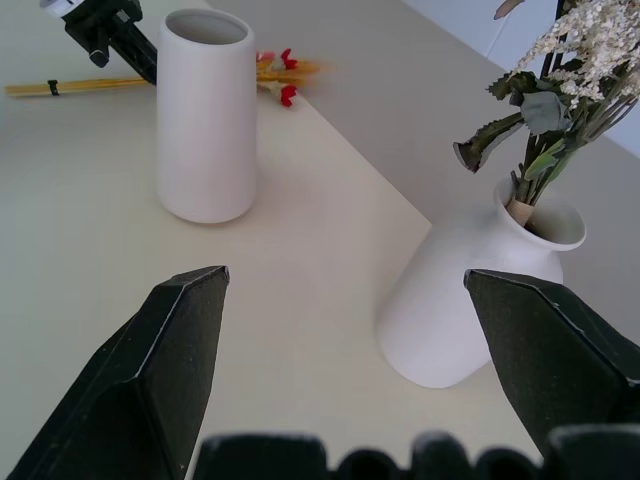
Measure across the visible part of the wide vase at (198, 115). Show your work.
Physical size ≈ 6.7 cm
Endpoints: (157, 115), (256, 115)
Apparent size = 256 - 157 = 99 px
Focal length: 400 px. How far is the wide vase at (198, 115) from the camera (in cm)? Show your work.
Distance from the camera = focal length · physical size / apparent size = 400 · 6.7 / 99 = 27.1 cm
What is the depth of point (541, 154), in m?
0.17
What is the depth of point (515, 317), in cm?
8.2
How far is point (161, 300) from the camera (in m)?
0.07
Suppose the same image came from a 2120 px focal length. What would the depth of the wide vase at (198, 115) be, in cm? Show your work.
Distance from the camera = focal length · physical size / apparent size = 2120 · 6.7 / 99 = 143.5 cm
